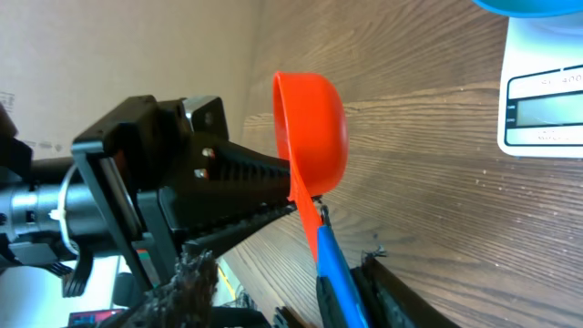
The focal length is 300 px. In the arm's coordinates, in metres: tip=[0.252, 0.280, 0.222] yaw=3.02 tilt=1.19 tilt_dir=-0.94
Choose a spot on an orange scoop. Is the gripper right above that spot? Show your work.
Orange scoop: at (308, 109)
Where the gripper would land: (575, 265)
Offset right in the picture ≈ -0.010 m
Offset up in the picture ≈ 0.067 m
Picture right, in the arm's axes = (cos(yaw), sin(yaw)) = (cos(3.02), sin(3.02)) = (-0.993, 0.121)
Picture up, in the arm's axes = (-sin(yaw), cos(yaw)) = (-0.121, -0.993)
Move = offset right × picture right + offset up × picture up = -0.010 × (-0.993, 0.121) + 0.067 × (-0.121, -0.993) = (0.002, -0.068) m
New position = tip + move = (0.252, 0.280) + (0.002, -0.068) = (0.254, 0.212) m
Distance to move = √(0.002² + (-0.068)²) = 0.068 m
Lined up (within 0.02 m)? 0.068 ≥ 0.02, so no
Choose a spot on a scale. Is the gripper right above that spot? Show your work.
Scale: at (541, 81)
Where the gripper would land: (575, 265)
Offset right in the picture ≈ 0.017 m (measured parallel to the ground, though from here the point appears left of the landing spot)
Offset up in the picture ≈ 0.132 m
Picture right, in the arm's axes = (cos(yaw), sin(yaw)) = (cos(3.02), sin(3.02)) = (-0.993, 0.121)
Picture up, in the arm's axes = (-sin(yaw), cos(yaw)) = (-0.121, -0.993)
Move = offset right × picture right + offset up × picture up = 0.017 × (-0.993, 0.121) + 0.132 × (-0.121, -0.993) = (-0.033, -0.129) m
New position = tip + move = (0.252, 0.280) + (-0.033, -0.129) = (0.219, 0.151) m
Distance to move = √((-0.033)² + (-0.129)²) = 0.133 m
Lined up (within 0.02 m)? 0.133 ≥ 0.02, so no
